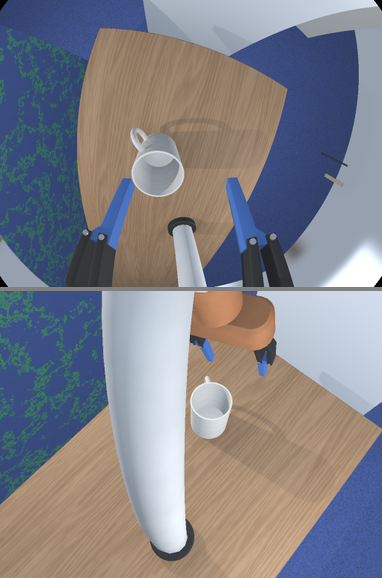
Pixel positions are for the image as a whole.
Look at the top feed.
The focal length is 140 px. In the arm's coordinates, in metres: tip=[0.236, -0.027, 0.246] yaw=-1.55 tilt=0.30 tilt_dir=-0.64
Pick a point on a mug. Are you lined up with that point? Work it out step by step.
Mug: pixel (156, 165)
Spot straight below the gripper: (167, 133)
Offset right in the image ≈ -0.032 m
Offset up in the image ≈ -0.075 m
Image right, in the arm's axes = (cos(yaw), sin(yaw)) = (cos(-1.55), sin(-1.55)) = (0.021, -1.000)
Image up, in the arm's axes = (-sin(yaw), cos(yaw)) = (1.000, 0.021)
Move = offset right × image right + offset up × image up = -0.032 × (0.021, -1.000) + (-0.075) × (1.000, 0.021) = (-0.076, 0.030) m
Target = tip + move = (0.236, -0.027) + (-0.076, 0.030) = (0.160, 0.003) m
Distance to move = √((-0.076)² + 0.030²) = 0.082 m
Lined up (within 0.02 m)? 0.082 ≥ 0.02, so no
